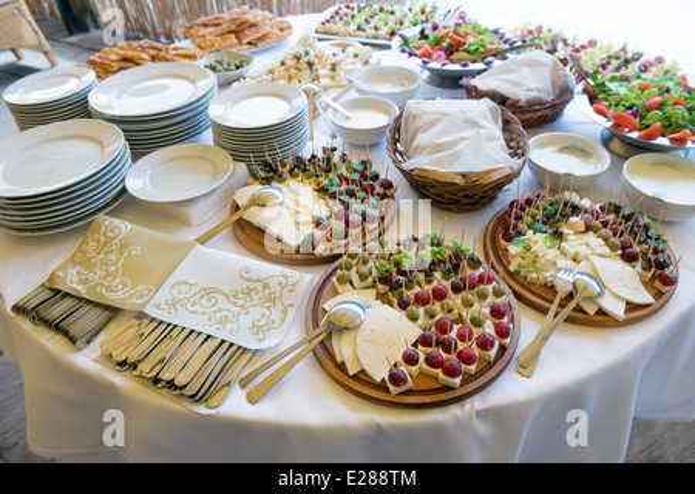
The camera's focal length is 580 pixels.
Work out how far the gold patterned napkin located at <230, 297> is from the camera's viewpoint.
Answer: The distance between the lens and the gold patterned napkin located at <230, 297> is 91.8cm.
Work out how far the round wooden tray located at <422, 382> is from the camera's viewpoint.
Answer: The distance between the lens and the round wooden tray located at <422, 382> is 82.3cm.
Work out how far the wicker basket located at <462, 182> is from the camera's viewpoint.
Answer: The distance between the lens and the wicker basket located at <462, 182> is 101.8cm.
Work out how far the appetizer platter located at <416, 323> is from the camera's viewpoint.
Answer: The distance between the lens and the appetizer platter located at <416, 323> is 88.4cm.
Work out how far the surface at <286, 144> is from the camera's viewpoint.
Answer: The distance between the lens and the surface at <286, 144> is 122.8cm.
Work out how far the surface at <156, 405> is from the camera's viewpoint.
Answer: The distance between the lens and the surface at <156, 405> is 82.3cm.
